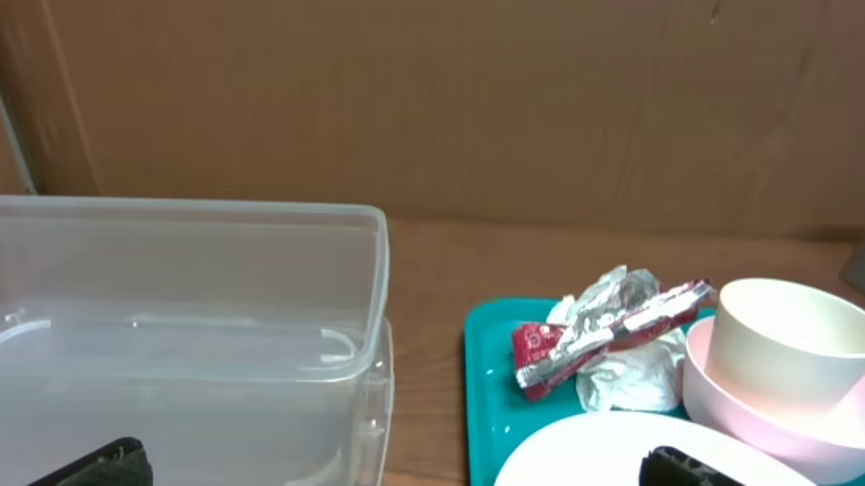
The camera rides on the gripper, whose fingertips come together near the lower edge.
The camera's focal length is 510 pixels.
Q: State whether the teal serving tray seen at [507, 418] appears left or right of the gripper.
a) right
b) left
A: a) right
Q: Which way should you move, and how far in each direction, so you point directly at the white plate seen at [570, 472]?
a) right 96 mm, up 146 mm
b) left 96 mm, down 146 mm
c) left 96 mm, up 146 mm
d) right 96 mm, down 146 mm
A: d) right 96 mm, down 146 mm
Q: What distance is the red-and-white wrapper from the camera at?
a) 145 mm
b) 219 mm
c) 331 mm
A: c) 331 mm
Q: What is the depth gap between the gripper fingertips and the teal serving tray, along the approach direction only?
a) 625 mm
b) 189 mm
c) 1136 mm
d) 344 mm
A: b) 189 mm
Q: Which way is the red-and-white wrapper from the gripper, left or right?
a) right
b) left
A: a) right
Q: Along the gripper's forward direction, how far do the fingertips have left to the white plate?
a) 82 mm
b) 138 mm
A: b) 138 mm
